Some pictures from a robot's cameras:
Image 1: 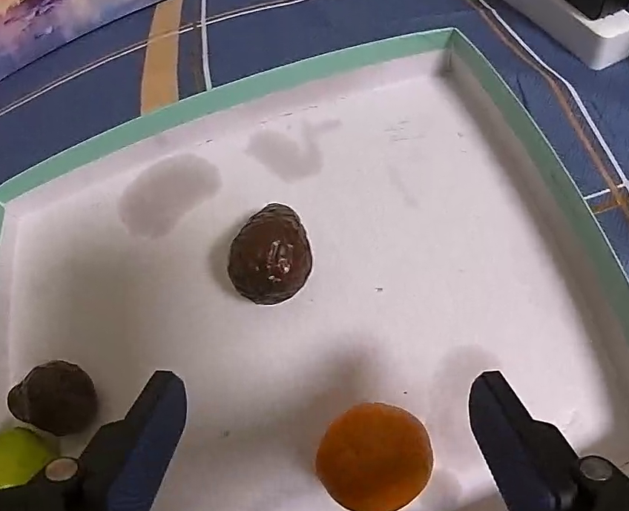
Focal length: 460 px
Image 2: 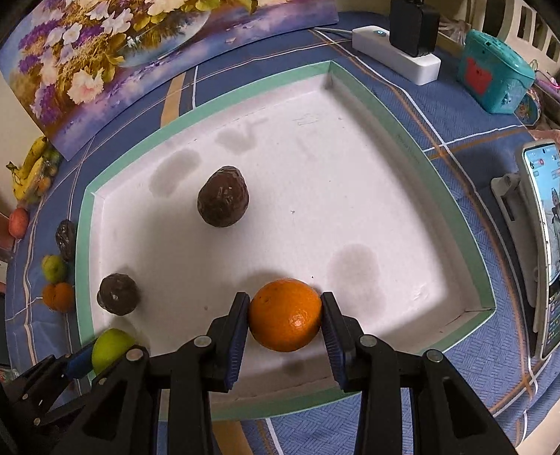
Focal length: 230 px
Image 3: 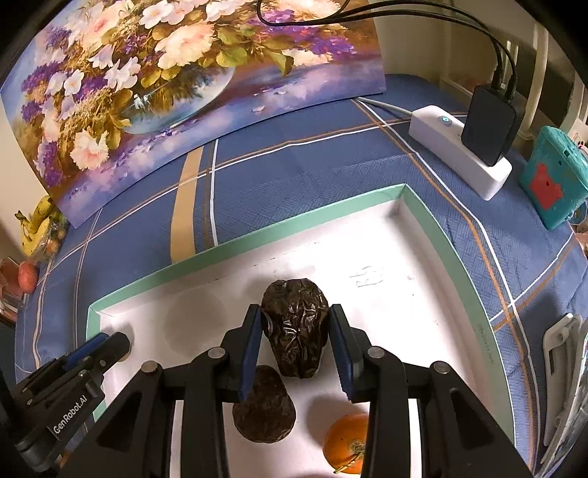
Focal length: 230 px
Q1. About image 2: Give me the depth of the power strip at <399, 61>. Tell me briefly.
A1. Roughly 0.179 m from the viewpoint.

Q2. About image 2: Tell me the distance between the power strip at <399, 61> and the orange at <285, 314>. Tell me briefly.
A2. Around 0.273 m, point to point.

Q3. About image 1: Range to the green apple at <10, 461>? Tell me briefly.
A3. Close to 0.144 m.

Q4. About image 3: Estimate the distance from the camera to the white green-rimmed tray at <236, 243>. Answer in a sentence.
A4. That's 0.139 m.

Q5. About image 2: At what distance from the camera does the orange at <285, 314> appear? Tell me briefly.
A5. Roughly 0.096 m.

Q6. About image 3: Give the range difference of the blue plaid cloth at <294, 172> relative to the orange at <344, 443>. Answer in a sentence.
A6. The blue plaid cloth at <294, 172> sits 0.120 m further back.

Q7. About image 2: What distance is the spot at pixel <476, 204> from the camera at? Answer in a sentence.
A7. That's 0.125 m.

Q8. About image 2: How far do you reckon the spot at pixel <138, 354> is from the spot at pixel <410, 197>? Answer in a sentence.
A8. I get 0.172 m.

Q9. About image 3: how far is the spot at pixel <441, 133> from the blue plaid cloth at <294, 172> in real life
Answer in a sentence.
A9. It comes to 0.149 m.

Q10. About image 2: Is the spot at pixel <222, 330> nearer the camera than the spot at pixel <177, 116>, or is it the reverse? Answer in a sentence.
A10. The spot at pixel <222, 330> is the nearer one.

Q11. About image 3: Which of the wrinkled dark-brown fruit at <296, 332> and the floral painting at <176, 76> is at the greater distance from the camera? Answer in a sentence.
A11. The floral painting is the more distant one.

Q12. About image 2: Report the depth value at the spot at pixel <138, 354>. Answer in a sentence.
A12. I'd estimate 0.062 m.

